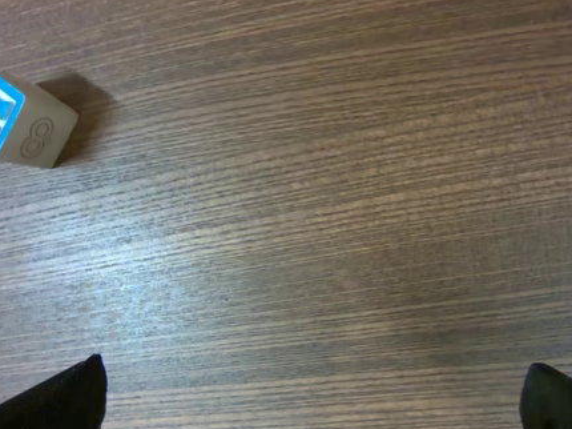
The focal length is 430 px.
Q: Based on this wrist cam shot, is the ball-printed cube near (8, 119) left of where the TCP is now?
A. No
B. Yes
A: B
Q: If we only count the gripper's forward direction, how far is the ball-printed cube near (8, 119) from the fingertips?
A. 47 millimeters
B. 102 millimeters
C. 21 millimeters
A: B
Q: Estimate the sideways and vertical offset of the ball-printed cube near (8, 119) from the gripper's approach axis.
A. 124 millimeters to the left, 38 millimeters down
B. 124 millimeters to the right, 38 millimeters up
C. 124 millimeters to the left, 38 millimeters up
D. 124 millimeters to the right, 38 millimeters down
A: C
